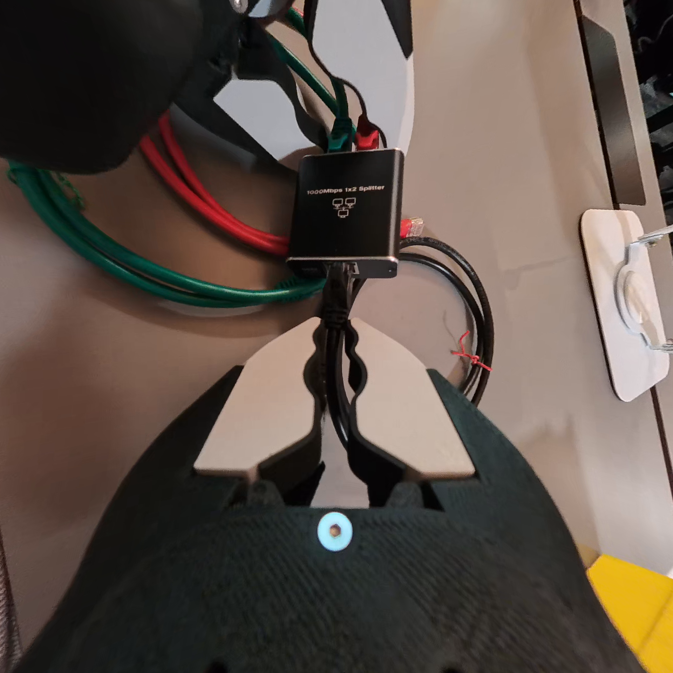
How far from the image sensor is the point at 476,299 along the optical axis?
0.23m

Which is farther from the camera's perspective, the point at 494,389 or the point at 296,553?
the point at 494,389

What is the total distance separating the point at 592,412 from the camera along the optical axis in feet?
0.98

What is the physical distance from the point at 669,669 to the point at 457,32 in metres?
0.51

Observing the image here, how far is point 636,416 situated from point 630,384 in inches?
1.70

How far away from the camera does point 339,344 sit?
135 mm

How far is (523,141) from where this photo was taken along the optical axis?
286mm

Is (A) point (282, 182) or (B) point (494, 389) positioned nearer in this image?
(A) point (282, 182)

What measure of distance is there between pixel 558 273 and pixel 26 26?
0.37 meters

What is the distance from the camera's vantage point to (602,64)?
38.9cm

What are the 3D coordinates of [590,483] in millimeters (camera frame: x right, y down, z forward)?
(254, 147, 282)

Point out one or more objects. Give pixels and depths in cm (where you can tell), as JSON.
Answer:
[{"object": "red twist tie", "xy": [469, 357]}, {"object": "metal stand", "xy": [626, 302], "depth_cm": 33.4}, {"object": "black cord", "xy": [335, 309]}]

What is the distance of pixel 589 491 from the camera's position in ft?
0.92

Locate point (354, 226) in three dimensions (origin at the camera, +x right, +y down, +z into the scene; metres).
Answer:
(0.008, -0.050, 0.129)

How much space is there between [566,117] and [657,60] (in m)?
1.59

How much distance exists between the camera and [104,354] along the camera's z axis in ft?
0.40

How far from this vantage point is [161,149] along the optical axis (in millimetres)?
142

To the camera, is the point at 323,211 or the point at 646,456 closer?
the point at 323,211
